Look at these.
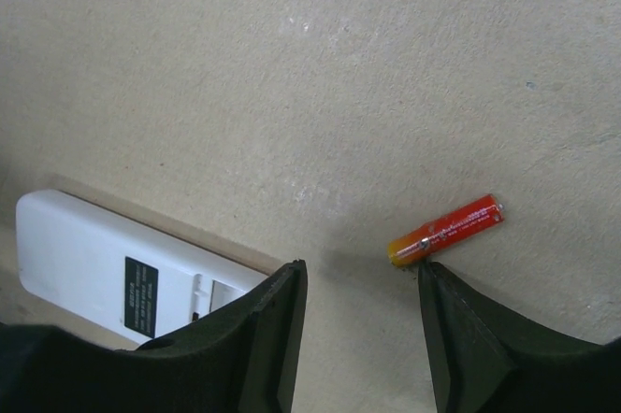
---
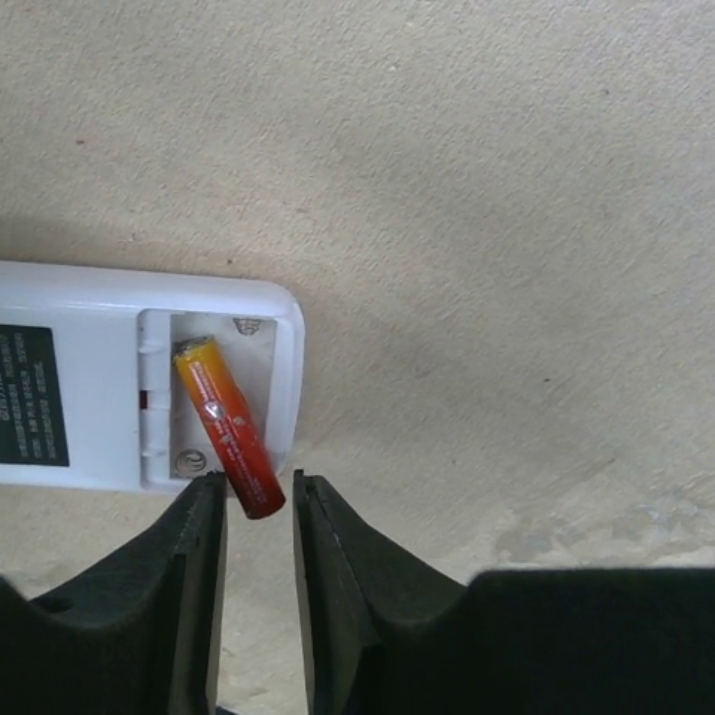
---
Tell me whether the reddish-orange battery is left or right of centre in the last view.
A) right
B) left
B
